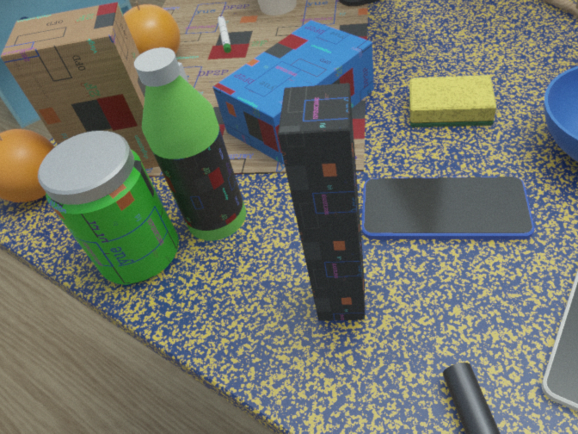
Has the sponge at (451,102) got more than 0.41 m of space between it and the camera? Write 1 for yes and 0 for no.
1
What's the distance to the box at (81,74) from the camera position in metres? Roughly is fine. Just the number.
0.48
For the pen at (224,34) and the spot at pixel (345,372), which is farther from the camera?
pen at (224,34)
